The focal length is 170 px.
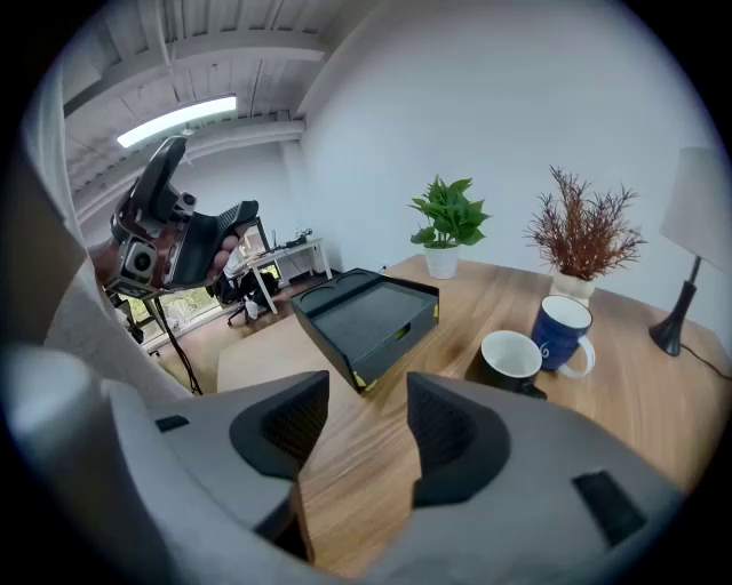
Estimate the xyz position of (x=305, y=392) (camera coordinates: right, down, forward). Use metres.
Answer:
(-0.032, 0.055, 0.083)

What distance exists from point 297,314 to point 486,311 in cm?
40.6

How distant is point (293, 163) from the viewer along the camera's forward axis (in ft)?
7.86

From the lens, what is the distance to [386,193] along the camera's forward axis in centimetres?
142.9

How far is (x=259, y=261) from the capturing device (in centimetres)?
199.8

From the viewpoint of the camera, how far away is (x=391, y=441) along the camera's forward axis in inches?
6.20

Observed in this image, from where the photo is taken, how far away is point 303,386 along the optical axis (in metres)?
0.09

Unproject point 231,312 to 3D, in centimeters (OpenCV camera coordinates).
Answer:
(-245.7, 40.7, 268.8)

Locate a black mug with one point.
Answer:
(510, 359)

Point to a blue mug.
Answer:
(563,330)

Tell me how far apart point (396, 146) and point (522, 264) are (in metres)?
1.24

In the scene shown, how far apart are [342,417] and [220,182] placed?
3.66m

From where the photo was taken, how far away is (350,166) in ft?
5.28

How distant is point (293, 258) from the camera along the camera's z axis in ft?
10.13

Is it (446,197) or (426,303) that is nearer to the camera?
(426,303)

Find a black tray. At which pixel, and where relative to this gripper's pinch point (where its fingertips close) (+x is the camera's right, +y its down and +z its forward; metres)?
(366,313), offset (0.009, -0.012, 0.193)

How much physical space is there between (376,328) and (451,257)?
32.3 centimetres

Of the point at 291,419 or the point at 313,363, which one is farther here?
the point at 313,363

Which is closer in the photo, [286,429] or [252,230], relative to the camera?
[286,429]

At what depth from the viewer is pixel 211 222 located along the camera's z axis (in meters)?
0.15
